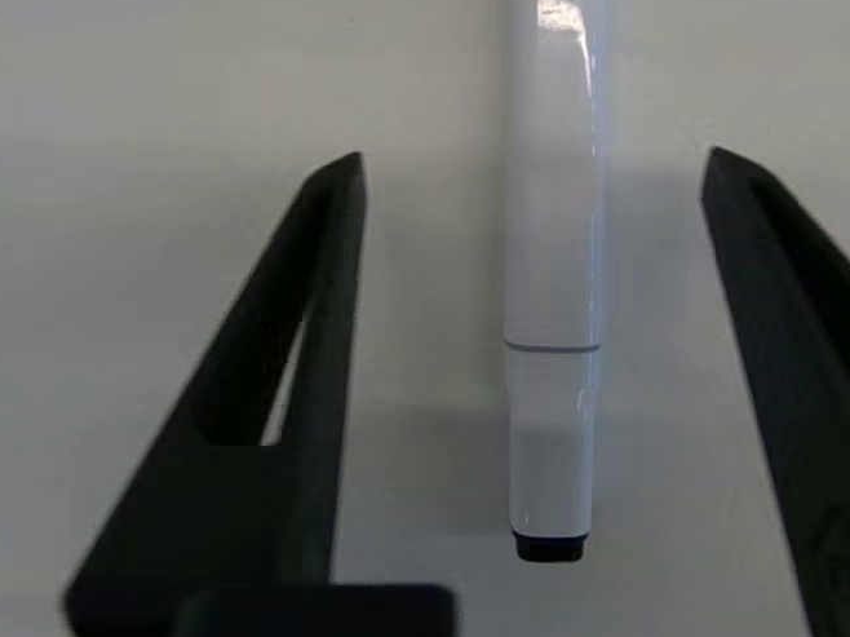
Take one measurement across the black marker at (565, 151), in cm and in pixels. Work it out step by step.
Real span ~ 1.7 cm
Edges: (509, 150), (607, 152)
Span in the image = sqrt((607 - 509)**2 + (152 - 150)**2) = 98 px
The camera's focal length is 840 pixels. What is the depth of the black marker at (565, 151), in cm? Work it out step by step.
Depth = focal length * real span / span in the image = 840 * 1.7 / 98 = 14.6 cm
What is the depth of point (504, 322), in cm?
15.0
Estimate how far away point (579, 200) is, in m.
0.14
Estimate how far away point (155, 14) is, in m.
0.15
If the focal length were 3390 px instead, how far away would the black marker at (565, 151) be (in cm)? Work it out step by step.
Depth = focal length * real span / span in the image = 3390 * 1.7 / 98 = 58.8 cm
